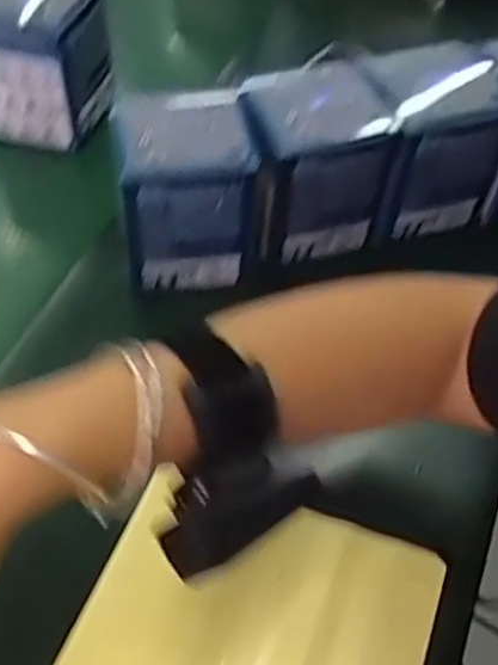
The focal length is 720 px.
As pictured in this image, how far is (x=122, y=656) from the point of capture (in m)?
0.33

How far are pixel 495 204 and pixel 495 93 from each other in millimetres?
75

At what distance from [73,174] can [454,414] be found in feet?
1.24

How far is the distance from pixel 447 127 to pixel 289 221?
0.359 ft

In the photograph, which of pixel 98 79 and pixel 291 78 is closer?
pixel 291 78

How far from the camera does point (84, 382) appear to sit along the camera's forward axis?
0.865 feet

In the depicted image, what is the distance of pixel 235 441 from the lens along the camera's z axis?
28.2 centimetres

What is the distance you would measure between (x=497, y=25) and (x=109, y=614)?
741 millimetres

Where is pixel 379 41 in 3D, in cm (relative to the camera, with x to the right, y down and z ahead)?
(13.2, -28.9, 82.6)

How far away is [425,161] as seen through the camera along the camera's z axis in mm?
500

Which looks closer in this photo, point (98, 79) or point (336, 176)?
point (336, 176)

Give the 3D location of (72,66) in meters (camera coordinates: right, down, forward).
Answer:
(-0.130, -0.187, 0.572)

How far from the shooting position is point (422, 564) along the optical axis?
0.36 metres

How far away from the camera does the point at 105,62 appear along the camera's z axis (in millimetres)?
617

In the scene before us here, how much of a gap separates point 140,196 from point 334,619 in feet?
0.86

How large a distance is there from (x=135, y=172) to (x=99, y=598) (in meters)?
0.24

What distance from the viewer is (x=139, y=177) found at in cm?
43.5

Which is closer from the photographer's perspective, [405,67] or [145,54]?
[405,67]

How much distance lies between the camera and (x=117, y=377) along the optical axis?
0.27m

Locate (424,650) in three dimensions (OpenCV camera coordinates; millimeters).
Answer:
(90, 161, 344)

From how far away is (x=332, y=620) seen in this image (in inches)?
13.74

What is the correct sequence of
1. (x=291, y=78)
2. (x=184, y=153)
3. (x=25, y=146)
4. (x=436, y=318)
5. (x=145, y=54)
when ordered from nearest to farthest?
(x=436, y=318), (x=184, y=153), (x=291, y=78), (x=25, y=146), (x=145, y=54)

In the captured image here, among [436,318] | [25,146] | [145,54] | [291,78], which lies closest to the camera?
[436,318]
